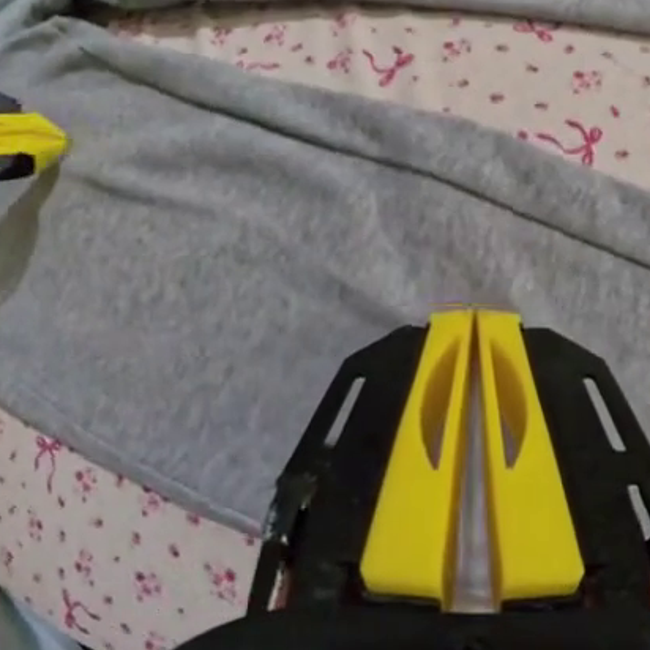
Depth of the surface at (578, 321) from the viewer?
167 millimeters.

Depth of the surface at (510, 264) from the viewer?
181 millimeters.

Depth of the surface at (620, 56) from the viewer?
187 millimeters.

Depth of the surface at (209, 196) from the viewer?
241 millimeters.

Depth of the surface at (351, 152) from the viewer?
220 millimeters.

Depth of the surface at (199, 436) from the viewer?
213 millimeters.

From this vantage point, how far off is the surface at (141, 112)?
279 millimeters.

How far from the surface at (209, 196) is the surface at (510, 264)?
164 millimeters.

